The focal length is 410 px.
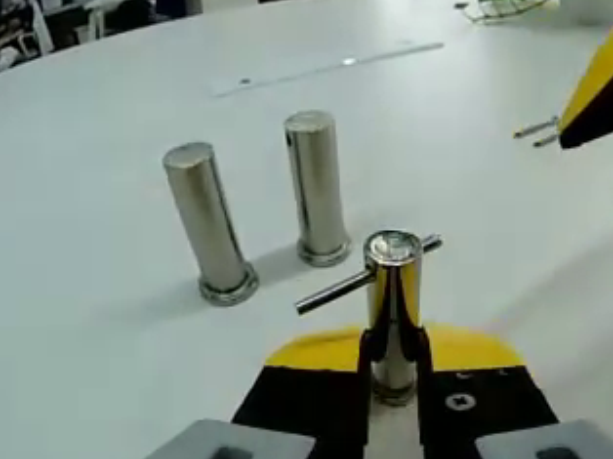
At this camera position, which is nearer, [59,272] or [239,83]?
[59,272]

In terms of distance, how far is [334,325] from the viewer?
0.529 ft

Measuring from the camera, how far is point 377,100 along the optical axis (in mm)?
334

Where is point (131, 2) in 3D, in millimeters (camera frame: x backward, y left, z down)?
(-3362, 1825, -2065)

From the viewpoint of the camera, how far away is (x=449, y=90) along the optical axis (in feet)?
1.113

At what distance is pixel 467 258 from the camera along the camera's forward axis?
0.179 meters

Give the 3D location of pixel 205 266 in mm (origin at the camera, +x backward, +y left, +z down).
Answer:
(-168, 42, 16)

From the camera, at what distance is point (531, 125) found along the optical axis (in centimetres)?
27.1

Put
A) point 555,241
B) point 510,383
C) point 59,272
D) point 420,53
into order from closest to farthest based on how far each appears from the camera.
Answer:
point 510,383
point 555,241
point 59,272
point 420,53

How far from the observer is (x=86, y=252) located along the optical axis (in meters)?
0.210

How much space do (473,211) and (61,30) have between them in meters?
5.383

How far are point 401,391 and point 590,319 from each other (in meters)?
0.084

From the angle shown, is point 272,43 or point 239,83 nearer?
point 239,83

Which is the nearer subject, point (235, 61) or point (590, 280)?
point (590, 280)

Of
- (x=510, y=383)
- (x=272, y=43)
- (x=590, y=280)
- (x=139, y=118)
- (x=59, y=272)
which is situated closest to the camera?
(x=510, y=383)

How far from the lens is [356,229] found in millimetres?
205

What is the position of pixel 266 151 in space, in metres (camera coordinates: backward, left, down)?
(-0.281, 0.028, -0.053)

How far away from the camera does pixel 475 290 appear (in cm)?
16.4

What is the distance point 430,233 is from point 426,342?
105 mm

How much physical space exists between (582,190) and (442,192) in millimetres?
86

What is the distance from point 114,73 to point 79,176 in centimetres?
31.3

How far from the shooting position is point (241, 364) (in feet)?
0.497

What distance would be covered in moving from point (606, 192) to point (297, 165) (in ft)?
0.594
